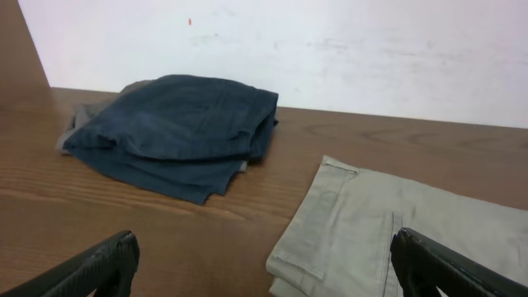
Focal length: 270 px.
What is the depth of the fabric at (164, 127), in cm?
41.2
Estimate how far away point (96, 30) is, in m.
0.57
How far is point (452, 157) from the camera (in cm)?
47.8
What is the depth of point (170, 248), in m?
0.28
